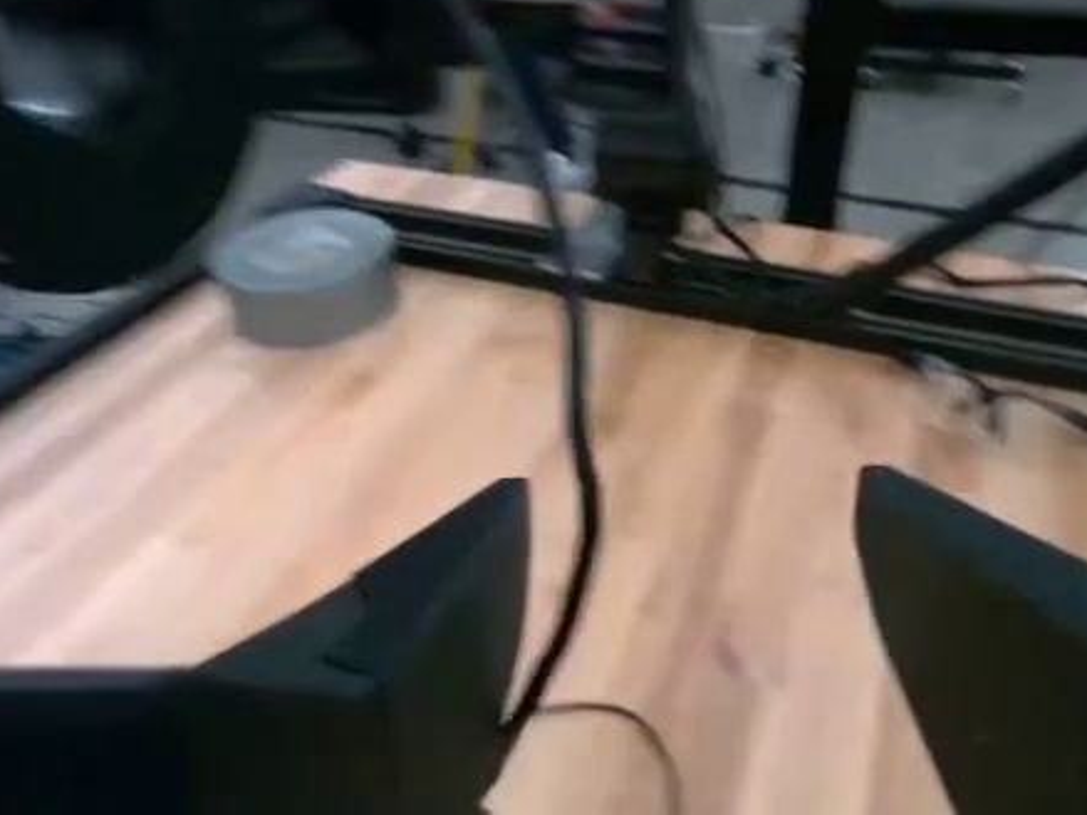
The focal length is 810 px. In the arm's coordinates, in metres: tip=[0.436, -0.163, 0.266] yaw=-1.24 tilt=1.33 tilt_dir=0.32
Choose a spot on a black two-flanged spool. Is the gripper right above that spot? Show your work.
Black two-flanged spool: pixel (43, 55)
Spot straight below the gripper: below the picture
Gap right in the picture: about -0.099 m
Gap up in the picture: about 0.045 m
Picture right, in the arm's axes = (cos(yaw), sin(yaw)) = (cos(-1.24), sin(-1.24)) = (0.325, -0.946)
Picture up, in the arm's axes = (-sin(yaw), cos(yaw)) = (0.946, 0.325)
Move = gap right * picture right + gap up * picture up = -0.099 * (0.325, -0.946) + 0.045 * (0.946, 0.325) = (0.010, 0.108) m
New position = tip + move = (0.436, -0.163) + (0.010, 0.108) = (0.446, -0.055) m
Distance to move = sqrt(0.010^2 + 0.108^2) = 0.108 m
Lined up (within 0.02 m)? 0.108 >= 0.02, so no
